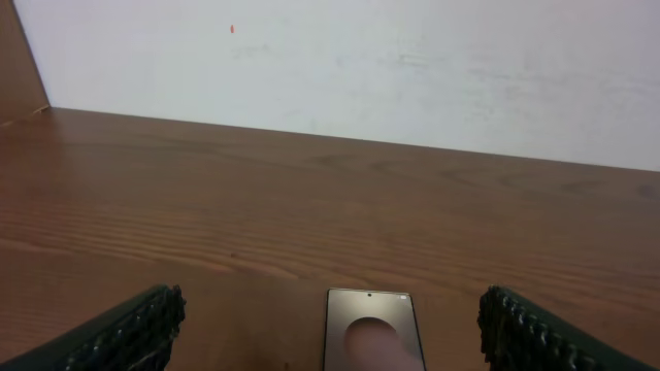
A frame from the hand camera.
To bring the jaws onto the phone seen at x=372, y=343 vertically in the wrist view, the gripper should travel fifteen centimetres down.
Depth-wise, along the approach, the phone seen at x=372, y=343 lies in front of the fingers by eleven centimetres.
Centering the tool tip on the phone seen at x=372, y=343 calls for a sideways translation of three centimetres right.
